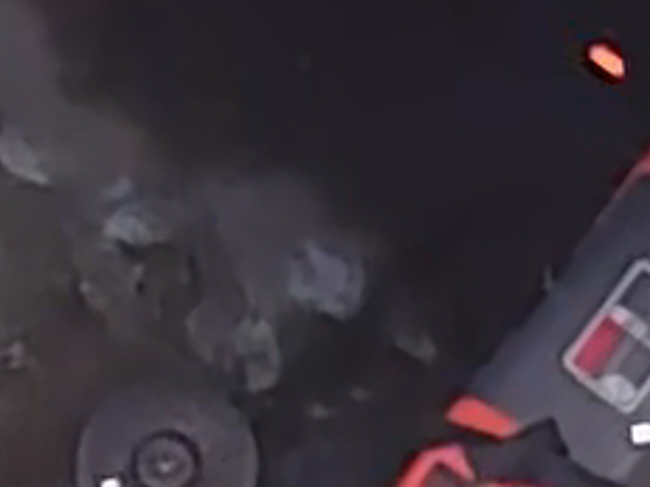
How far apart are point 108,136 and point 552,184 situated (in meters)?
0.273

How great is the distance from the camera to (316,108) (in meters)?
1.325

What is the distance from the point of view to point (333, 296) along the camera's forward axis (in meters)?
1.291

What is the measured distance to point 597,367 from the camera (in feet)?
3.756

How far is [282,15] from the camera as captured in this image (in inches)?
52.68

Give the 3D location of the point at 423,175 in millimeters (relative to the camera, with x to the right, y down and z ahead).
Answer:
(60, -41, 1306)

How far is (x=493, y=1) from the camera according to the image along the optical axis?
131.7 centimetres

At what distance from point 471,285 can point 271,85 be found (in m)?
0.177

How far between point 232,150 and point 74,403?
18.6 centimetres

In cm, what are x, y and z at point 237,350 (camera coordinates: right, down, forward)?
(-5.2, 6.3, 128.2)

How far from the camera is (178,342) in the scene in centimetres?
127.3

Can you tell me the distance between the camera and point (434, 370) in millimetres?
1275

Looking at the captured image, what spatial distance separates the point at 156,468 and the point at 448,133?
11.53 inches

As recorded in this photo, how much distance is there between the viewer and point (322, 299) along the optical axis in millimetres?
1291

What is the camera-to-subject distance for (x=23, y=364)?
49.99 inches

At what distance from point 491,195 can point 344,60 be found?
125 mm

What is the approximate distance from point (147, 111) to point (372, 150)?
141mm

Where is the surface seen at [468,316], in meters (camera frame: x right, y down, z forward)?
(0.085, 0.043, 1.283)
